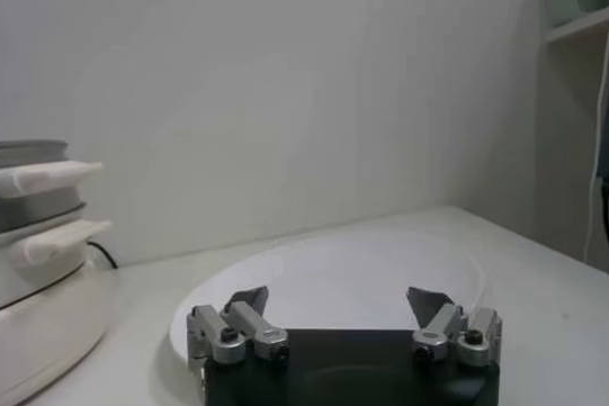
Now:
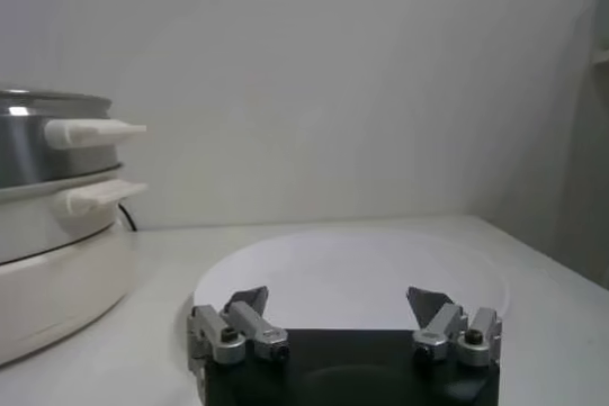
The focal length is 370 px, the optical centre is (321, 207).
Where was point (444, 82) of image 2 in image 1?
[403, 79]
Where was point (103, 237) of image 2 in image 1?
[72, 281]
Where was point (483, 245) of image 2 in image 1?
[461, 235]
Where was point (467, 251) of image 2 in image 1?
[443, 243]
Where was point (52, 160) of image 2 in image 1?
[6, 210]
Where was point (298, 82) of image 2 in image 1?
[260, 98]
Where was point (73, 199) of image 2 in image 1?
[32, 247]
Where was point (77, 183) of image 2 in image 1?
[35, 230]
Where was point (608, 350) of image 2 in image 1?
[585, 324]
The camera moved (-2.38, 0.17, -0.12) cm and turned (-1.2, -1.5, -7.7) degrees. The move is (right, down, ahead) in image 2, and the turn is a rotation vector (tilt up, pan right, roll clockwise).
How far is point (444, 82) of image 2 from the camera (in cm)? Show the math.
Match in image 1: (403, 79)
Lens distortion: small
Corrected for the turn = (403, 79) rotated by (1.2, 1.5, 7.7) degrees = (431, 82)
Disparity in x = 431 - 444 = -13 px
Pixels from centre = 431 - 321 = 110 px
Depth = (focal length * move right - pixels from centre * move ahead) / disparity = (370 * (-2.38) - 110 * (-0.12)) / (-13) = (-880.6 - (-13.2)) / (-13) = -867.4 / (-13) = 66.7 cm
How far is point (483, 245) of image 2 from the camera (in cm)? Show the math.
Match in image 1: (461, 235)
Lens distortion: small
Corrected for the turn = (461, 235) rotated by (1.2, 1.5, 7.7) degrees = (467, 247)
Disparity in x = 467 - 483 = -16 px
Pixels from centre = 467 - 321 = 146 px
Depth = (focal length * move right - pixels from centre * move ahead) / disparity = (370 * (-2.38) - 146 * (-0.12)) / (-16) = (-880.6 - (-17.52)) / (-16) = -863.08 / (-16) = 53.9 cm
